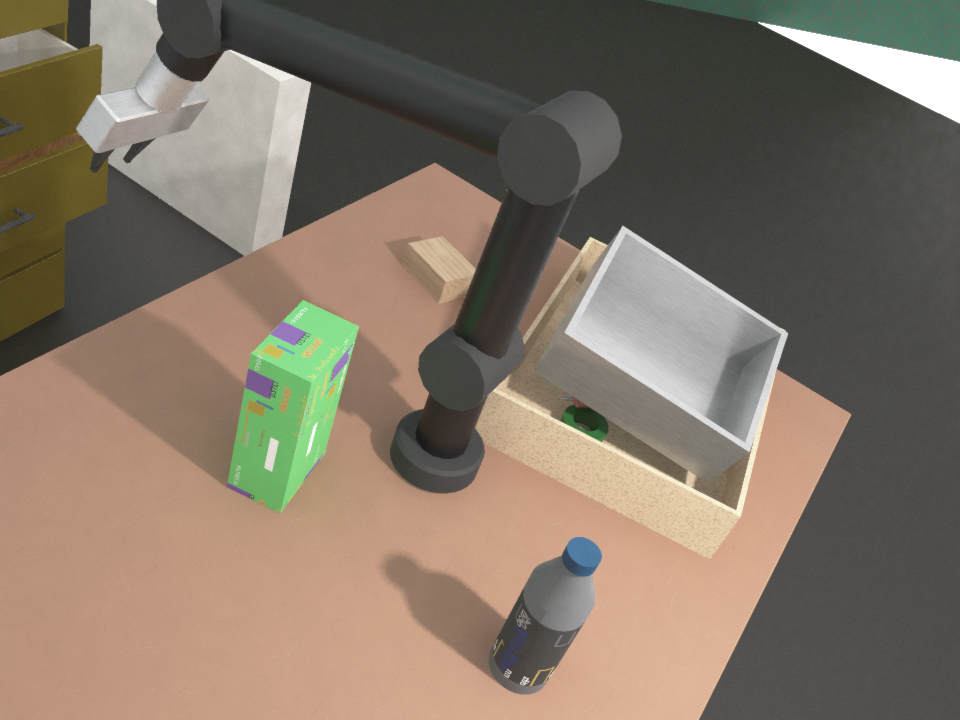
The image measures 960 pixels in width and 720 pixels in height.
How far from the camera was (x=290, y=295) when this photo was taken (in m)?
1.183

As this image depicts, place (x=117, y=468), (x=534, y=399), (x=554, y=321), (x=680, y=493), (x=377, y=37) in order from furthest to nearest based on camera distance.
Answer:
(x=377, y=37) > (x=554, y=321) > (x=534, y=399) > (x=680, y=493) > (x=117, y=468)

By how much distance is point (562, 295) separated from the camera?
4.271ft

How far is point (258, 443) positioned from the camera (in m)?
0.884

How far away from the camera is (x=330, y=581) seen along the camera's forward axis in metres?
0.889

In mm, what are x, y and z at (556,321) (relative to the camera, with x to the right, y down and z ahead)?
(105, -53, 1300)

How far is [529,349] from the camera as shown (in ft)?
3.991

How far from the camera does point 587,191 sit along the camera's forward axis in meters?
3.159

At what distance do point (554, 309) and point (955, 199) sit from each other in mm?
3442

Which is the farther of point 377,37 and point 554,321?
point 377,37

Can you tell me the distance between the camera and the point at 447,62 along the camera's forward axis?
11.847 ft

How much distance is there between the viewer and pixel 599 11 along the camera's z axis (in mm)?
4565

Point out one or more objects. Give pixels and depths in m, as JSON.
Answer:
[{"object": "bottle", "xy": [546, 618], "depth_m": 0.788}, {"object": "box", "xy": [290, 404], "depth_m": 0.842}]

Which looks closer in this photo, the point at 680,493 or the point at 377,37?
the point at 680,493

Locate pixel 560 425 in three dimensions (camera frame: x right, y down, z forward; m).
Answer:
(0.087, 0.071, 1.031)

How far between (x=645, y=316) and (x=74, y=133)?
43.76 inches

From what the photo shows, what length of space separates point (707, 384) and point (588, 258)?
29.2 cm

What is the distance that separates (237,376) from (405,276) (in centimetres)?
31.3
